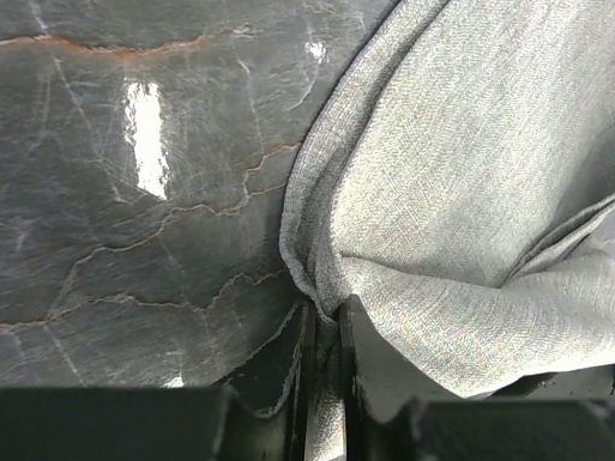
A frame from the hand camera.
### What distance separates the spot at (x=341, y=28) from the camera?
Estimated at 0.133m.

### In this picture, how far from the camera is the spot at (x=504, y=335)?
That's 0.173m.

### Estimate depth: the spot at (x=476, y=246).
The camera is 0.207m from the spot at (x=476, y=246).

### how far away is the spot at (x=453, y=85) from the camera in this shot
0.166m.

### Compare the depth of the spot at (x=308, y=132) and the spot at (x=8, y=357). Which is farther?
The spot at (x=308, y=132) lies farther out.

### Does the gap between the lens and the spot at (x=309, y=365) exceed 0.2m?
no

